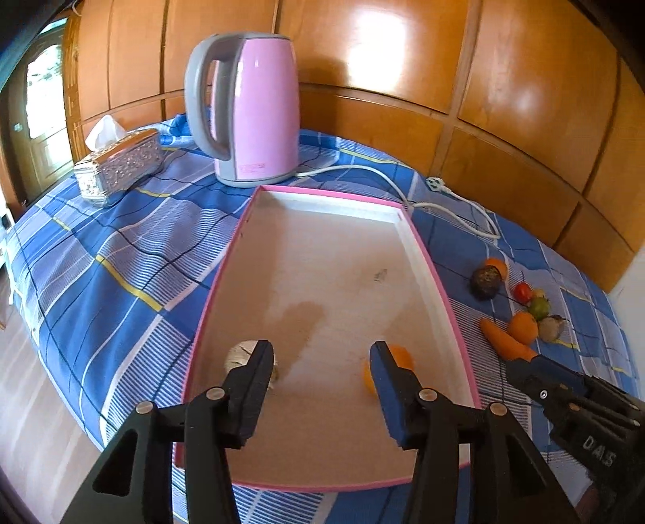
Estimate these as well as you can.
The surface at (436, 364) — depth? Reply in plain English.
=> Looks like 177 millimetres.
Which one's further back, the surface at (423, 142) or the surface at (476, 356)? Reply in plain English.
=> That's the surface at (423, 142).
How far off is the surface at (320, 428) from the surface at (436, 364)? Reply in plain English.
=> I'd say 106 millimetres.
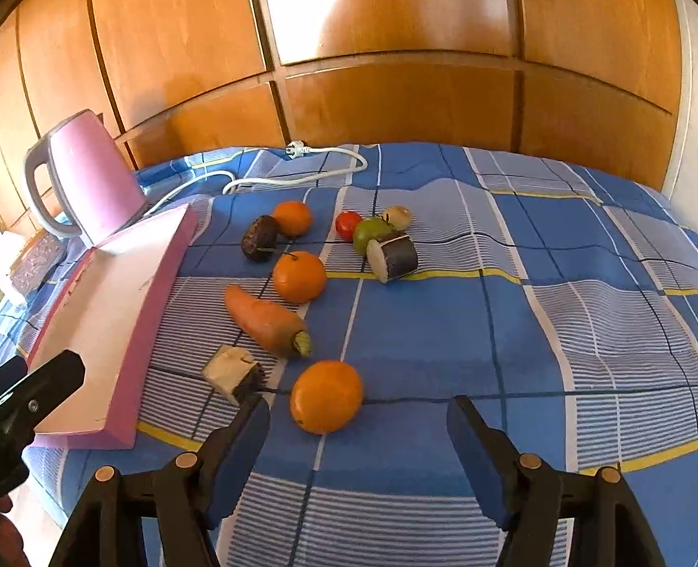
The surface at (462, 449) — depth? Reply in plain English.
=> Looks like 86 millimetres.
Which one's further back, the surface at (217, 445) or the surface at (378, 296)? Reply in plain English.
=> That's the surface at (378, 296).
How far off is the surface at (310, 300) from the surface at (462, 449)? Reply in plain English.
=> I'd say 159 millimetres.
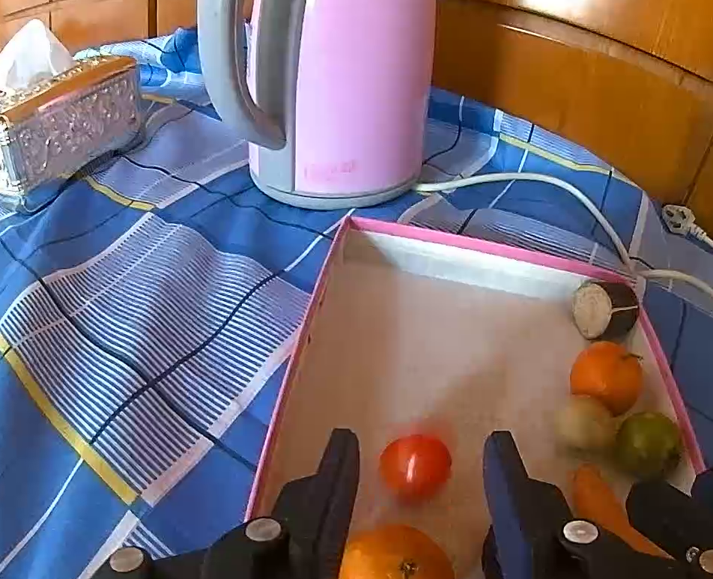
The surface at (153, 523) — depth? Reply in plain English.
=> Looks like 147 millimetres.
Which one's further back, the surface at (541, 238) or the surface at (651, 96)? Reply in plain English.
=> That's the surface at (651, 96).
How far off is the surface at (541, 238) from the surface at (498, 92)? Reply in plain English.
=> I'd say 213 millimetres.
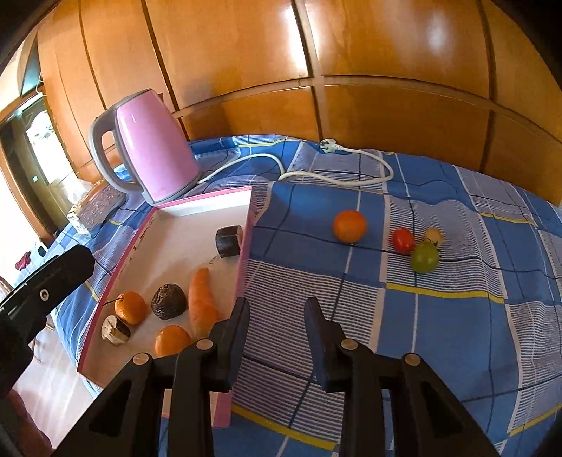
The surface at (339, 134) — depth? Reply in plain English.
=> Looks like 398 millimetres.
Which one's further back, the surface at (355, 160) or the surface at (264, 268)? Reply in plain English.
=> That's the surface at (355, 160).
How far off is the surface at (297, 387) from the surface at (325, 373)? Reply in plain English.
=> I'd say 99 millimetres.
